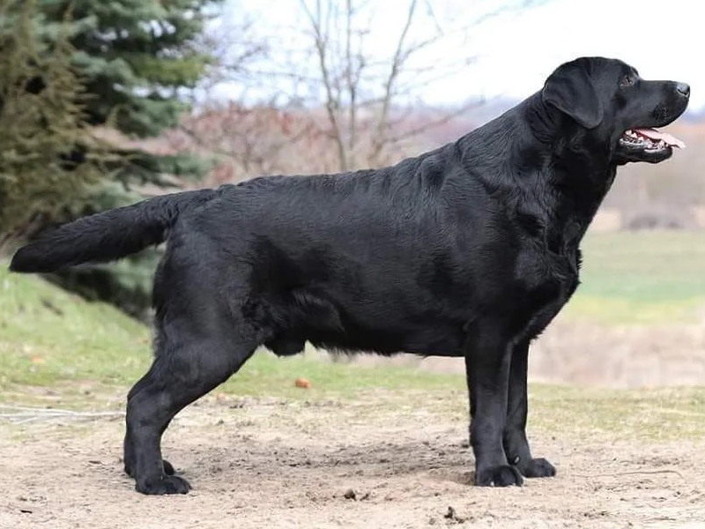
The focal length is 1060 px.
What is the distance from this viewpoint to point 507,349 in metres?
5.30

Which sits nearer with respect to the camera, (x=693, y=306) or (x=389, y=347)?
(x=389, y=347)

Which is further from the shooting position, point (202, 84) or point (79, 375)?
point (202, 84)

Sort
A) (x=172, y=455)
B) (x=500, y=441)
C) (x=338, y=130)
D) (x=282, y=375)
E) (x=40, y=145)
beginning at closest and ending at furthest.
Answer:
1. (x=500, y=441)
2. (x=172, y=455)
3. (x=282, y=375)
4. (x=40, y=145)
5. (x=338, y=130)

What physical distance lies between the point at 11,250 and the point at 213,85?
22.2 ft

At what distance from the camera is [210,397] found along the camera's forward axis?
8.80m

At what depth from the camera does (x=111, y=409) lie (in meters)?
7.98

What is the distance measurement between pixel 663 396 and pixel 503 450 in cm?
431

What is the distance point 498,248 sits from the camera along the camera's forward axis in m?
5.25

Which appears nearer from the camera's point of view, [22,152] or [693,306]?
[22,152]

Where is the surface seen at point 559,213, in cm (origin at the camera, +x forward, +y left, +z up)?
(534, -104, 26)

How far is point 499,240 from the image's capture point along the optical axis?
207 inches

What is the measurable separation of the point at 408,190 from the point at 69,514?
90.2 inches

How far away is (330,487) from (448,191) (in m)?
1.61

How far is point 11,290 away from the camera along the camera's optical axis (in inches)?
554

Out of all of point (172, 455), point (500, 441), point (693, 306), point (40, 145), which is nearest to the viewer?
point (500, 441)

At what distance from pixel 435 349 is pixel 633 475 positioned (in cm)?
120

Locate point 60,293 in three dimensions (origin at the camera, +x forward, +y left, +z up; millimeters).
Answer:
(15521, 4262, -418)

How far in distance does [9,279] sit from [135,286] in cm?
270

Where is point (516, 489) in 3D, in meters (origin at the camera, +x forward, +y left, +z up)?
(5.08, -0.79, -1.08)

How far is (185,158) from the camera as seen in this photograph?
17362 millimetres

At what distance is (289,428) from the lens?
7.21 meters

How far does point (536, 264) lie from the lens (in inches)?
206
